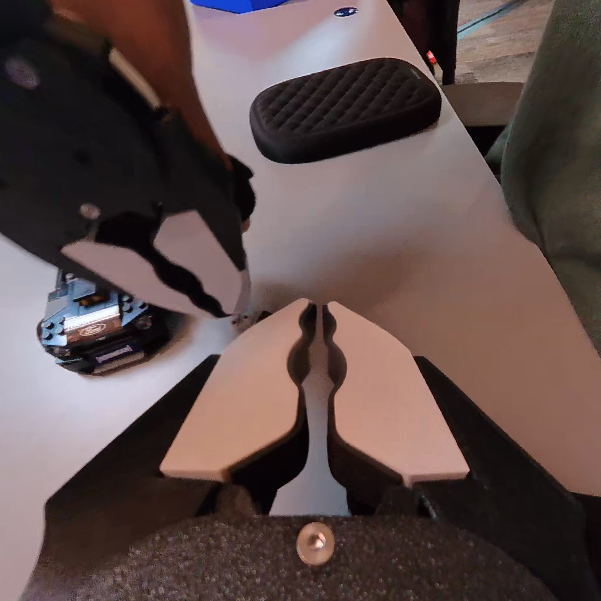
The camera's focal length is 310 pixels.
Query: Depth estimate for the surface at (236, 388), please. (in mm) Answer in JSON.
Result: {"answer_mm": 82}
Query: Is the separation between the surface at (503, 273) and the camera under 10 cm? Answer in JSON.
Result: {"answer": false}
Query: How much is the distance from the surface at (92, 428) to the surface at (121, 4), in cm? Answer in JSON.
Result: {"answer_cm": 19.6}
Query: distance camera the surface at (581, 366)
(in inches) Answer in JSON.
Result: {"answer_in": 6.3}
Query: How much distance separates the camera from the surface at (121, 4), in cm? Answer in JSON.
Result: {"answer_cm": 10.9}
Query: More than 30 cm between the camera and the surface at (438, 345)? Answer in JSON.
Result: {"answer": false}
